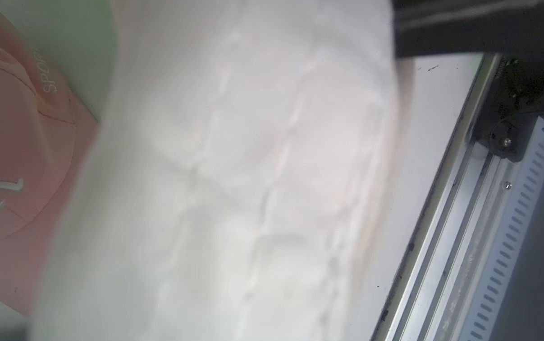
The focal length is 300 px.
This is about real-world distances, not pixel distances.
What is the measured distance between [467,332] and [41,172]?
0.48 m

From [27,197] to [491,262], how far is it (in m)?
0.50

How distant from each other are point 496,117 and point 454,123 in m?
0.05

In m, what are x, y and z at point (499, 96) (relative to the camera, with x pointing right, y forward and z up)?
(0.279, 0.398, 0.084)

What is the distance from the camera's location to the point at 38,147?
220 mm

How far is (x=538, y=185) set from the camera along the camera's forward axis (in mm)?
415

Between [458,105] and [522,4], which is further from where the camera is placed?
[458,105]

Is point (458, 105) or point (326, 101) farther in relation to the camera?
point (458, 105)

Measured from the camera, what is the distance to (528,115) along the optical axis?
39.5cm

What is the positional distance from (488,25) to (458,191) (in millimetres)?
380

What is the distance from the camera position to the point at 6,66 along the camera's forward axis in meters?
0.21

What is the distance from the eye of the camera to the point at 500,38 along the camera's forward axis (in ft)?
0.20

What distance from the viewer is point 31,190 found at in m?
0.22

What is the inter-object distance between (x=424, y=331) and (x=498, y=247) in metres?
0.14

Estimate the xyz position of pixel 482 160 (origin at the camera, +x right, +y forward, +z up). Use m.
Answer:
(0.262, 0.399, 0.011)

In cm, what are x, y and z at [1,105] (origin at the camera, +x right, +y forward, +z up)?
(-18.8, 20.2, 4.2)

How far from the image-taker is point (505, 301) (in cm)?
39.0

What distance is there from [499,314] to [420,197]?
17.2 cm

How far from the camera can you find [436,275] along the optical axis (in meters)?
0.37

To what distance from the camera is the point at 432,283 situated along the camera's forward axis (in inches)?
14.58
